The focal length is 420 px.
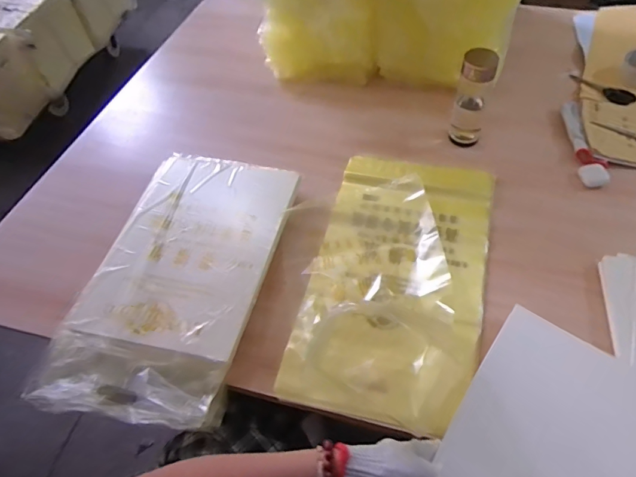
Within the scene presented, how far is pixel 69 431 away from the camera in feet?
4.731

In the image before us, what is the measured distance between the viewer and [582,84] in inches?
36.86

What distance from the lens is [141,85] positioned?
118.7cm

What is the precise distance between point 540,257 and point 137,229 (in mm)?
716

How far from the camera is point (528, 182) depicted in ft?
2.627

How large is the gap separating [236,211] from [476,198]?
0.458 metres

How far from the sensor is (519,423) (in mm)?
519

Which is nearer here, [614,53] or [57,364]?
[57,364]

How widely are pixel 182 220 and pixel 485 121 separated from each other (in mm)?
650

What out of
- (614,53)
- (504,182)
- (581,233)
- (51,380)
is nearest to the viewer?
(51,380)

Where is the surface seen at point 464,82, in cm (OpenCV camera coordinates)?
(28.7, -30.4, 79.9)

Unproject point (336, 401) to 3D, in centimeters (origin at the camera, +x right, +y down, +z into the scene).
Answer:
(2.7, 23.3, 60.1)

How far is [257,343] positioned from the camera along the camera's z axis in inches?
26.42

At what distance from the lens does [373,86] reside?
3.469 ft

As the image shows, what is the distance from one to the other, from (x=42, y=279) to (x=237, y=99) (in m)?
0.744

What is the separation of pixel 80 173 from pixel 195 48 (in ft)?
1.644

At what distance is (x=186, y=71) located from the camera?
4.213 feet

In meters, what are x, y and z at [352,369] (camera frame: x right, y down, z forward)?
(0.054, 0.200, 0.638)

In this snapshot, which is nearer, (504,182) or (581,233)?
(581,233)

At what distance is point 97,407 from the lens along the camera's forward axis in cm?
60.3

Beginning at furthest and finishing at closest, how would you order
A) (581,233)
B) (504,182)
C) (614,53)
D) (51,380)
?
1. (614,53)
2. (504,182)
3. (581,233)
4. (51,380)

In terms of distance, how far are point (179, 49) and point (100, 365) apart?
3.141 feet
